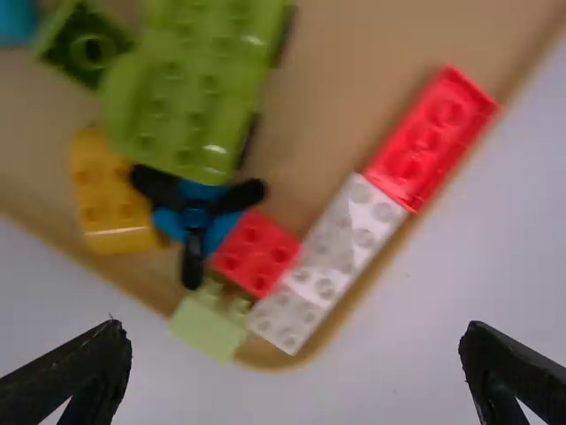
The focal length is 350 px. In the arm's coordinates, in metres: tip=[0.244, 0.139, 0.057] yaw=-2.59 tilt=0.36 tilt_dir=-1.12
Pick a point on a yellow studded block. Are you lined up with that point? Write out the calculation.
Yellow studded block: pixel (110, 199)
Going straight down, the gripper lands at: (286, 275)
Offset right in the picture ~ -0.078 m
Offset up in the picture ~ 0.036 m
Picture right, in the arm's axes = (cos(yaw), sin(yaw)) = (cos(-2.59), sin(-2.59)) = (-0.852, -0.524)
Picture up, in the arm's axes = (-sin(yaw), cos(yaw)) = (0.524, -0.852)
Move = offset right * picture right + offset up * picture up = -0.078 * (-0.852, -0.524) + 0.036 * (0.524, -0.852) = (0.085, 0.010) m
Goal = tip + move = (0.244, 0.139) + (0.085, 0.010) = (0.329, 0.149) m
Distance to move = sqrt(0.085**2 + 0.010**2) = 0.086 m
Lined up (within 0.02 m)? 0.086 >= 0.02, so no
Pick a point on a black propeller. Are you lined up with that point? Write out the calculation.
Black propeller: pixel (195, 218)
Going straight down, the gripper lands at: (286, 275)
Offset right in the picture ~ -0.040 m
Offset up in the picture ~ 0.028 m
Picture right, in the arm's axes = (cos(yaw), sin(yaw)) = (cos(-2.59), sin(-2.59)) = (-0.852, -0.524)
Picture up, in the arm's axes = (-sin(yaw), cos(yaw)) = (0.524, -0.852)
Move = offset right * picture right + offset up * picture up = -0.040 * (-0.852, -0.524) + 0.028 * (0.524, -0.852) = (0.049, -0.003) m
Goal = tip + move = (0.244, 0.139) + (0.049, -0.003) = (0.293, 0.136) m
Distance to move = sqrt(0.049**2 + (-0.003)**2) = 0.049 m
Lined up (within 0.02 m)? 0.049 >= 0.02, so no
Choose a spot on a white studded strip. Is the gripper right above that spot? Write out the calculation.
White studded strip: pixel (323, 256)
Going straight down, the gripper lands at: (286, 275)
Offset right in the picture ~ 0.018 m
Offset up in the picture ~ 0.006 m
Picture right, in the arm's axes = (cos(yaw), sin(yaw)) = (cos(-2.59), sin(-2.59)) = (-0.852, -0.524)
Picture up, in the arm's axes = (-sin(yaw), cos(yaw)) = (0.524, -0.852)
Move = offset right * picture right + offset up * picture up = 0.018 * (-0.852, -0.524) + 0.006 * (0.524, -0.852) = (-0.012, -0.015) m
Goal = tip + move = (0.244, 0.139) + (-0.012, -0.015) = (0.232, 0.124) m
Distance to move = sqrt((-0.012)**2 + (-0.015)**2) = 0.019 m
Lined up (within 0.02 m)? 0.019 < 0.02, so yes
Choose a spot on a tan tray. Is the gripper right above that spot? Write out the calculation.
Tan tray: pixel (521, 54)
Going straight down, the gripper lands at: (286, 275)
Offset right in the picture ~ 0.118 m
Offset up in the picture ~ 0.106 m
Picture right, in the arm's axes = (cos(yaw), sin(yaw)) = (cos(-2.59), sin(-2.59)) = (-0.852, -0.524)
Picture up, in the arm's axes = (-sin(yaw), cos(yaw)) = (0.524, -0.852)
Move = offset right * picture right + offset up * picture up = 0.118 * (-0.852, -0.524) + 0.106 * (0.524, -0.852) = (-0.045, -0.152) m
Goal = tip + move = (0.244, 0.139) + (-0.045, -0.152) = (0.199, -0.013) m
Distance to move = sqrt((-0.045)**2 + (-0.152)**2) = 0.159 m
Lined up (within 0.02 m)? 0.159 >= 0.02, so no
